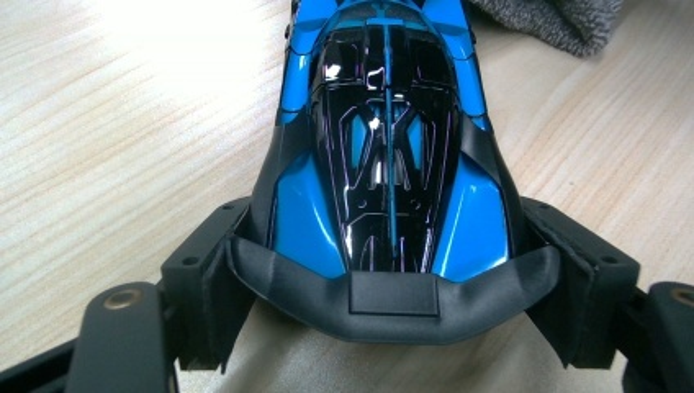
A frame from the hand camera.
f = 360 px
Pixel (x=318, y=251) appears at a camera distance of 71 mm.
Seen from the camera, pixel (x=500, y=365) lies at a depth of 92 mm.
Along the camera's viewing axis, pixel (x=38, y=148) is 128 mm out.
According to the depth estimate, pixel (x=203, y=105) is 138 mm from the camera.
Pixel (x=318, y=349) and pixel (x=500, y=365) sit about 48 mm from each other.
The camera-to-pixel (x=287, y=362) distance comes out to 93 mm.
